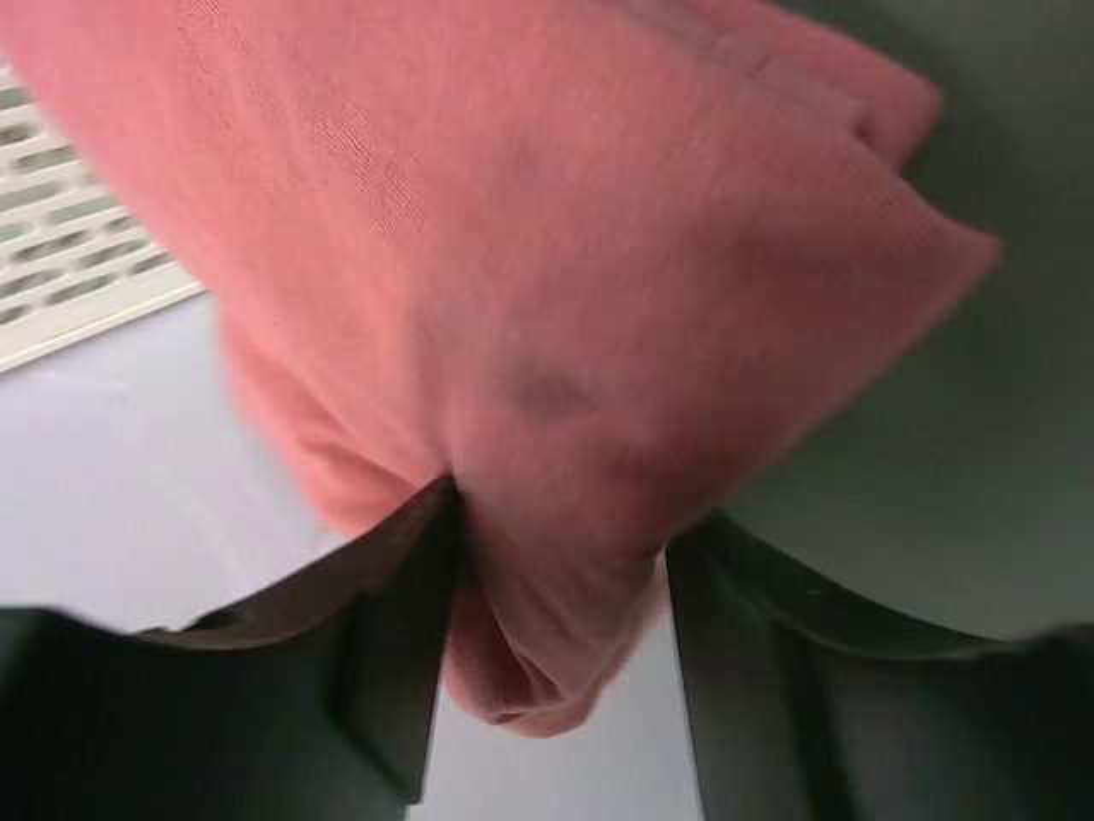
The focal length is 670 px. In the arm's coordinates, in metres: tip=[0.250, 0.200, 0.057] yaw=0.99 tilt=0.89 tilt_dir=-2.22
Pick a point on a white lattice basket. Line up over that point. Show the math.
White lattice basket: pixel (86, 272)
Going straight down, the gripper lands at: (559, 497)
Offset right in the picture ≈ -0.235 m
Offset up in the picture ≈ -0.036 m (as if seen from straight overhead; perspective puts the point's pixel above the landing spot)
Picture right, in the arm's axes = (cos(yaw), sin(yaw)) = (cos(0.99), sin(0.99)) = (0.549, 0.836)
Picture up, in the arm's axes = (-sin(yaw), cos(yaw)) = (-0.836, 0.549)
Move = offset right × picture right + offset up × picture up = -0.235 × (0.549, 0.836) + (-0.036) × (-0.836, 0.549) = (-0.099, -0.216) m
Target = tip + move = (0.250, 0.200) + (-0.099, -0.216) = (0.151, -0.016) m
Distance to move = √((-0.099)² + (-0.216)²) = 0.238 m
Already lined up (within 0.02 m)? 0.238 ≥ 0.02, so no
